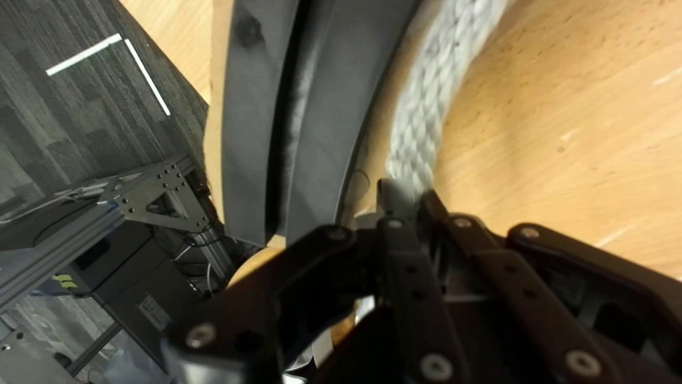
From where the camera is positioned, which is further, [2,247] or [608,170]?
[2,247]

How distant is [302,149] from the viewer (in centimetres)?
16.4

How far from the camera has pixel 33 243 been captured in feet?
3.825

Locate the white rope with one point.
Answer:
(423, 107)

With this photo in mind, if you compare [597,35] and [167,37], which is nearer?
[597,35]

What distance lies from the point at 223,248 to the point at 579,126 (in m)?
1.590

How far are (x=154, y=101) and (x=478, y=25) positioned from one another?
1453 millimetres

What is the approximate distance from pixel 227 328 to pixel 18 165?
2.293 m

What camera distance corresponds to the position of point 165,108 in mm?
1374

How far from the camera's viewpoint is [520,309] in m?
0.084

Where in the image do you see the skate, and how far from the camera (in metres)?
(331, 107), 0.151 metres

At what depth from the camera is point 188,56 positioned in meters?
0.249

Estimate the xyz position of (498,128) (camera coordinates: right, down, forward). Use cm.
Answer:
(8.2, -3.2, 20.8)

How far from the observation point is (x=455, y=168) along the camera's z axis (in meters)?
0.227

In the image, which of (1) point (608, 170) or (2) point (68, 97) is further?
(2) point (68, 97)

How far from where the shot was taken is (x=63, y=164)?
5.590 feet

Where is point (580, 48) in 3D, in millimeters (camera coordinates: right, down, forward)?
(109, -65, 180)

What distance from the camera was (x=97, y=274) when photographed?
4.311 feet

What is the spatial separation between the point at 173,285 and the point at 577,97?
5.534ft
